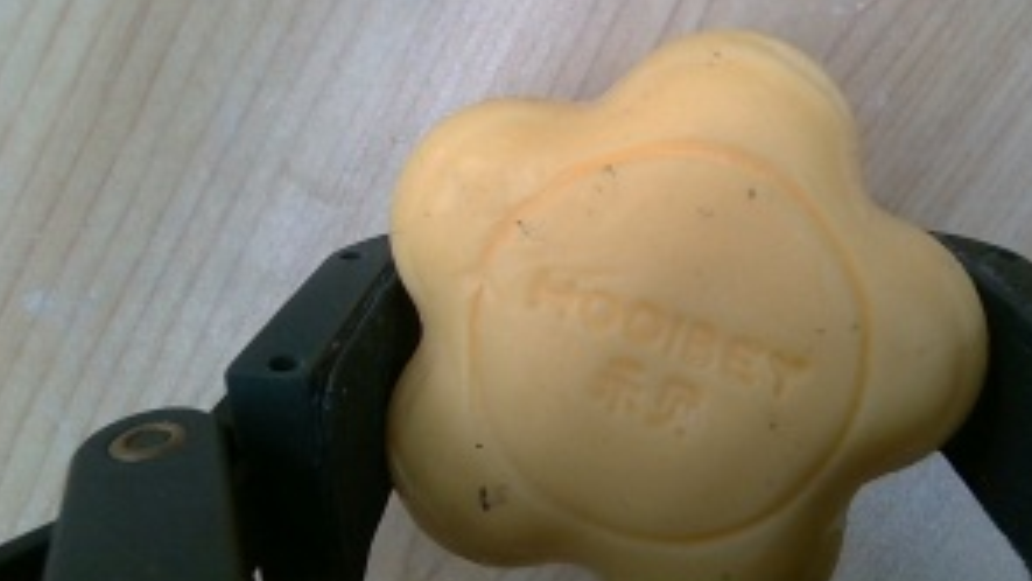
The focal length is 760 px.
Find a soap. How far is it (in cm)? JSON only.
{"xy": [697, 355], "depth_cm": 6.3}
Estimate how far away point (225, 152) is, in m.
0.114
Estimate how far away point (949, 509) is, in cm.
11.2
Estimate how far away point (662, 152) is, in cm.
6.5
